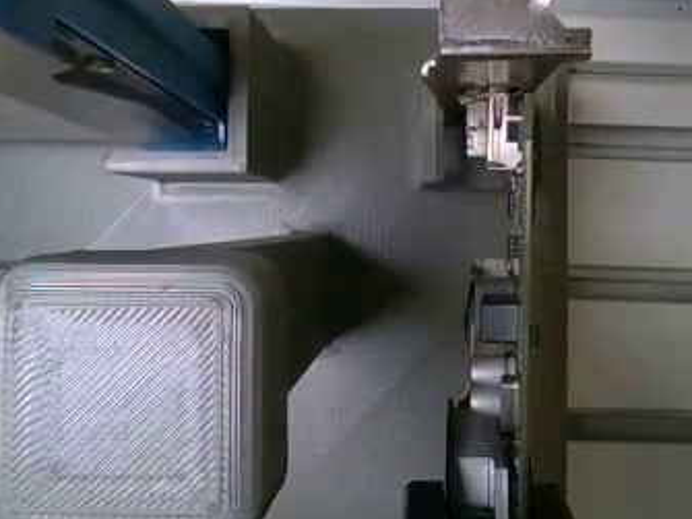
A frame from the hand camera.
The point at (583, 340) is at a depth of 22 centimetres.
The grey holder near (135, 400) is at a depth of 8 centimetres.
The silver bracket near (509, 27) is at a depth of 12 centimetres.
The point at (230, 42) is at a depth of 18 centimetres.
The point at (246, 170) is at a depth of 18 centimetres.
The point at (655, 23) is at a depth of 21 centimetres.
The Euclidean distance from the grey holder near (135, 400) to the silver bracket near (509, 27) measures 7 centimetres.
Weighing the point at (281, 38) against the point at (166, 517) for camera distance, the nearer is the point at (166, 517).
